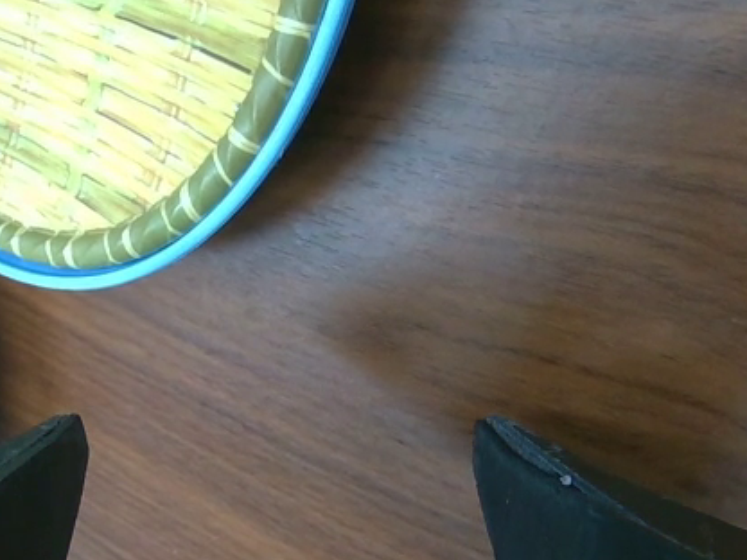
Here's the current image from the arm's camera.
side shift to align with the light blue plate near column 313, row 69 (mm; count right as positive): 7
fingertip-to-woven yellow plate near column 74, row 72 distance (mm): 105
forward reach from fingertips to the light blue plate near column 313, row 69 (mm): 41
